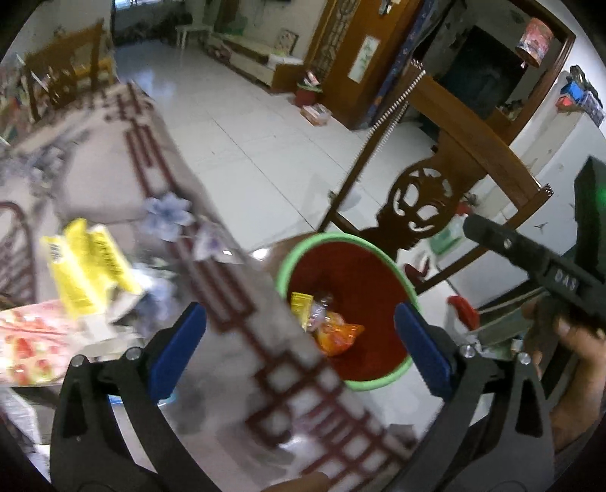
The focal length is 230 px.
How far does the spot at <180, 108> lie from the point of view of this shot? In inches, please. About 62.5 in.
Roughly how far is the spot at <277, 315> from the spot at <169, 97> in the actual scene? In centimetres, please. About 235.8 cm.
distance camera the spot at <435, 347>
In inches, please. About 2.7 in.
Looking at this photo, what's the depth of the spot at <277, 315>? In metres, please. About 0.206 m.
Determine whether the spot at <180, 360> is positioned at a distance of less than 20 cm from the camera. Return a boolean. True
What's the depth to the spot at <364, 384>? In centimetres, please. About 24.4 cm.
